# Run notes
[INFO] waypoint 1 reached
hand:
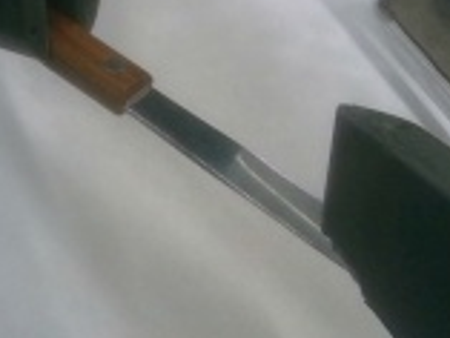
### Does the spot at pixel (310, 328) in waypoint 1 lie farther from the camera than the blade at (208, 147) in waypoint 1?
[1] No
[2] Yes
2

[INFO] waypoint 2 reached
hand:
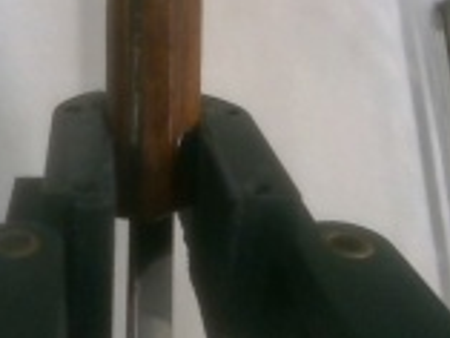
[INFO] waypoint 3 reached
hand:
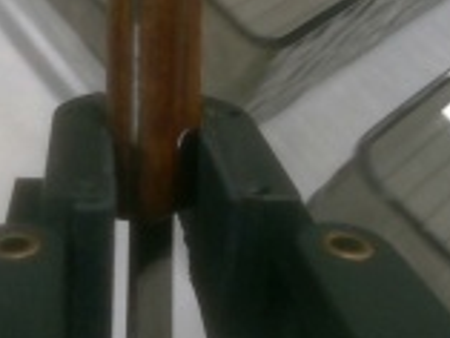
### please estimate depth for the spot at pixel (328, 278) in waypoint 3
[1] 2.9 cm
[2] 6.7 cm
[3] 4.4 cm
2

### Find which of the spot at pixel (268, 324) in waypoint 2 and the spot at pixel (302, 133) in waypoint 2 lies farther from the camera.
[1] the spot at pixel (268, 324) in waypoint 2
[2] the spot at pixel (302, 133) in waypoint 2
2

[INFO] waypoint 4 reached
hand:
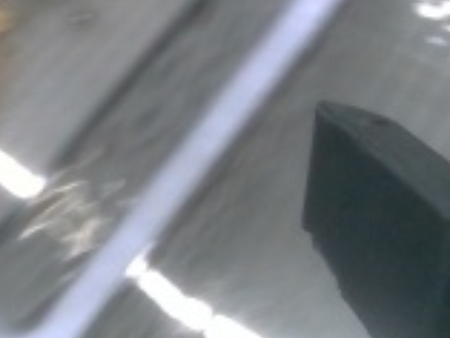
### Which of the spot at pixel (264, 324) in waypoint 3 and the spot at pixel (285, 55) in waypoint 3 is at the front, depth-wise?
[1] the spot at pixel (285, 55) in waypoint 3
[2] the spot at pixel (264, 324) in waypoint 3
2

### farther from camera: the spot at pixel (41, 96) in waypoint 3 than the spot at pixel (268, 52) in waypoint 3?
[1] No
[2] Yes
2

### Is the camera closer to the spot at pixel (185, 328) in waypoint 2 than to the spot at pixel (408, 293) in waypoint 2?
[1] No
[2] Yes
1

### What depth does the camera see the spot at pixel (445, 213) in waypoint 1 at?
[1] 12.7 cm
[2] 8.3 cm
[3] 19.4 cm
2

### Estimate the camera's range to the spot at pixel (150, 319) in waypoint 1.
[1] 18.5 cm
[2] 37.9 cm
1

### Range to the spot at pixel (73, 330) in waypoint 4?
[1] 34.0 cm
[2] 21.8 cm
2

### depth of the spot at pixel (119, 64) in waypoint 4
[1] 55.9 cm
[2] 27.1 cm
2

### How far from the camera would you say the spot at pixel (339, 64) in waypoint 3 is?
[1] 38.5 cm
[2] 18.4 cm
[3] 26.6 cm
3

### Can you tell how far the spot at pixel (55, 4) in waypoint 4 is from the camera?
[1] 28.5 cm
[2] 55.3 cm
1

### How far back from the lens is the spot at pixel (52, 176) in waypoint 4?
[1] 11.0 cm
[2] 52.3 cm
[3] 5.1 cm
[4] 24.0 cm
4

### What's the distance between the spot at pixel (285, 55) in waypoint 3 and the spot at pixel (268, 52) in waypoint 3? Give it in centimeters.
1.4 cm

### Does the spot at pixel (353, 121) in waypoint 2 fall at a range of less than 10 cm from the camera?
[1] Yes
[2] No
2

